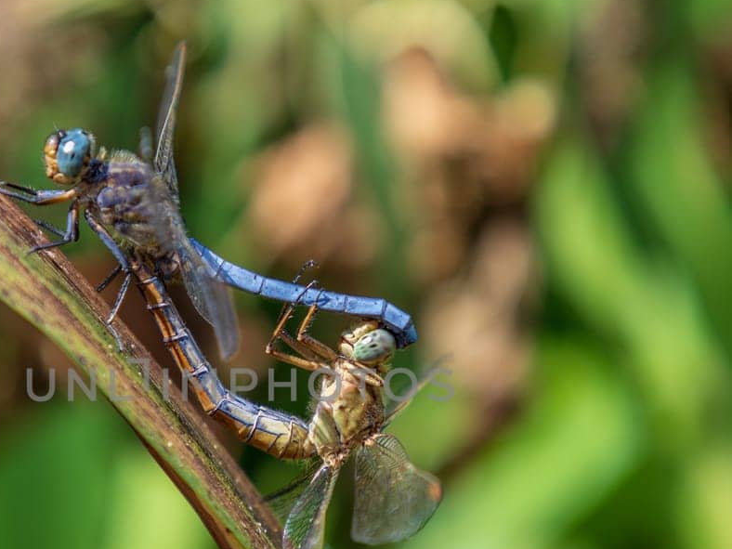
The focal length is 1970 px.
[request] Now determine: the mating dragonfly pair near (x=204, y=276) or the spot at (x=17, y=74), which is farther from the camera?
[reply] the spot at (x=17, y=74)
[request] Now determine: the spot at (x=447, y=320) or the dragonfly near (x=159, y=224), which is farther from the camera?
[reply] the spot at (x=447, y=320)
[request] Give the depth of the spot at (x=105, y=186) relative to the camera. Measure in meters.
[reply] about 0.205 m
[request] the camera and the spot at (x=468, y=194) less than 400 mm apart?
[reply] yes
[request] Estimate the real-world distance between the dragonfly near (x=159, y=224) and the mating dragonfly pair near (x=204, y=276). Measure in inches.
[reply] about 0.3 in
